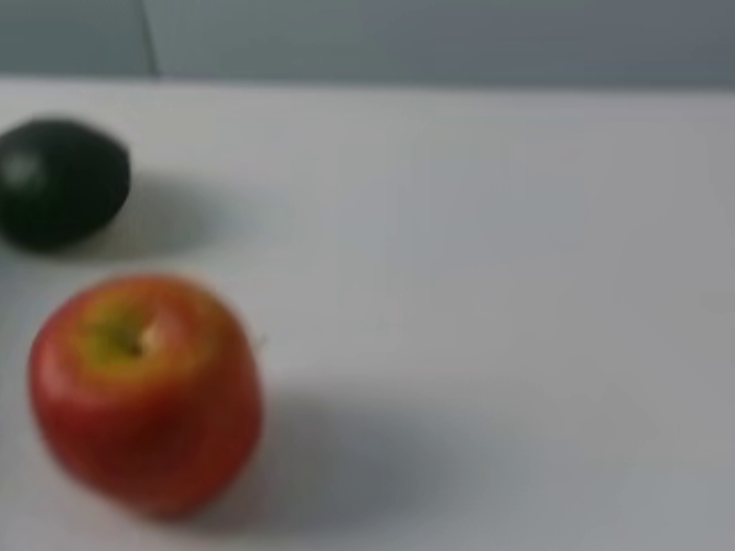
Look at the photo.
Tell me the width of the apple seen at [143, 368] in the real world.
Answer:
approx. 7.2 cm
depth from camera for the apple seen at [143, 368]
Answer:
approx. 45.4 cm
